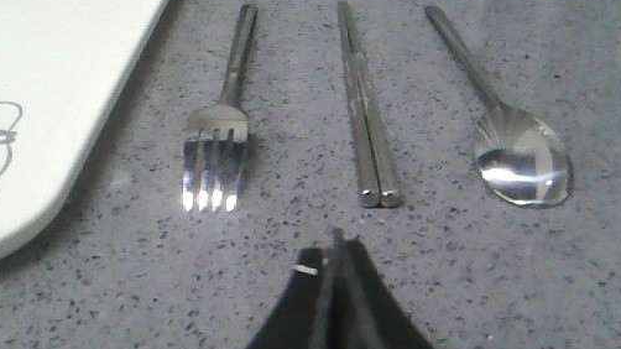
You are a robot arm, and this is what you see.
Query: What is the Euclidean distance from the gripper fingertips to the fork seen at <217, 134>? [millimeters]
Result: Approximately 126 mm
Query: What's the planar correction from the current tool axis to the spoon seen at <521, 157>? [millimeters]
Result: Right by 75 mm, down by 28 mm
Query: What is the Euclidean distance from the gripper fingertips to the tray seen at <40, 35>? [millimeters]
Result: Approximately 268 mm
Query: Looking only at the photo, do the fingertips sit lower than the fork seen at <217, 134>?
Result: Yes
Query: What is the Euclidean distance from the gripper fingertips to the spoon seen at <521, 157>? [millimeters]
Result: Approximately 151 mm
